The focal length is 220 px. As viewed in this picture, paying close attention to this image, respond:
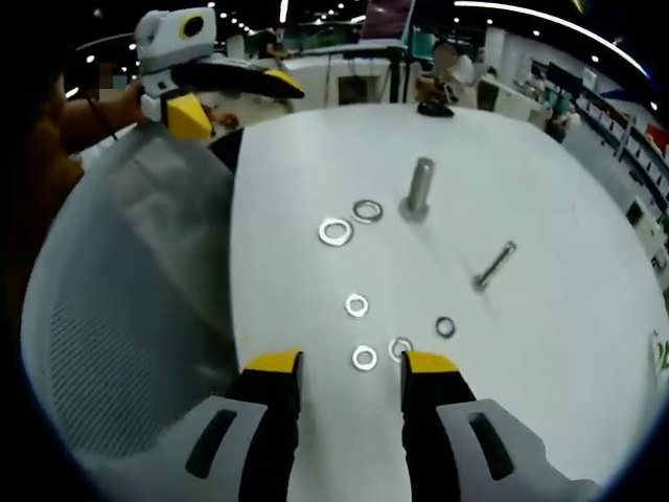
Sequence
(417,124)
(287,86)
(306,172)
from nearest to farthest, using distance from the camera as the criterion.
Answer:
(287,86) → (306,172) → (417,124)

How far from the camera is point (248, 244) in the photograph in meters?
0.21

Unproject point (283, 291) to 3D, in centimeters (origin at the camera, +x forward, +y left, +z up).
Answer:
(18.2, 5.0, -3.1)

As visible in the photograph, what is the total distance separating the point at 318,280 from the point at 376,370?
8.8 cm

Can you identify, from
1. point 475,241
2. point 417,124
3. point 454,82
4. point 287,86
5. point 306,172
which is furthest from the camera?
point 454,82

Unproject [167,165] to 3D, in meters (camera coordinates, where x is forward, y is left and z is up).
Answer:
(0.216, 0.241, 0.123)

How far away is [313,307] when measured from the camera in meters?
0.17

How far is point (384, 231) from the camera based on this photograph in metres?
0.22

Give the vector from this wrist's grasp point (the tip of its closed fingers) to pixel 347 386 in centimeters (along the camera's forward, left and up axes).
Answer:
(1.0, 0.0, -3.0)

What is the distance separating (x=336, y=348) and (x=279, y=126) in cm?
45.1

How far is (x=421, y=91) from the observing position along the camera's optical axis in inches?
66.17

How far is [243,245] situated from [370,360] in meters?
0.16

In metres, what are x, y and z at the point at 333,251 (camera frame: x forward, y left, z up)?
(0.204, 0.008, 0.003)

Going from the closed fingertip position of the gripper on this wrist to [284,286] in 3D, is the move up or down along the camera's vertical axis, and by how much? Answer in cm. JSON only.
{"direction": "up", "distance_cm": 3.5}

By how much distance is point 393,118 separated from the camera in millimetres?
413

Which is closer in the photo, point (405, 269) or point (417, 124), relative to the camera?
point (405, 269)

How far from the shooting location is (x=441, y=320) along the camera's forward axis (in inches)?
6.32

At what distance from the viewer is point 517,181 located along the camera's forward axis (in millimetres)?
282

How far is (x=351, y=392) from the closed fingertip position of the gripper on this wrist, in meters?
0.04

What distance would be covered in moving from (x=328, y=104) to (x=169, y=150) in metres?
2.07

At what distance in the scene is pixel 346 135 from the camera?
0.36 meters

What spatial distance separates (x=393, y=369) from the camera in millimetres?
141

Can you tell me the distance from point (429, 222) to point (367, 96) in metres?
2.35

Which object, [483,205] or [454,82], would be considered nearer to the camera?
[483,205]

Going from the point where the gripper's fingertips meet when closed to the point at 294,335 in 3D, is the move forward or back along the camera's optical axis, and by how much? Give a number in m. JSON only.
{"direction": "forward", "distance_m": 0.034}

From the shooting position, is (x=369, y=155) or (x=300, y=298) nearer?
(x=300, y=298)

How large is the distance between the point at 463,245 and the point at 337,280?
134 millimetres
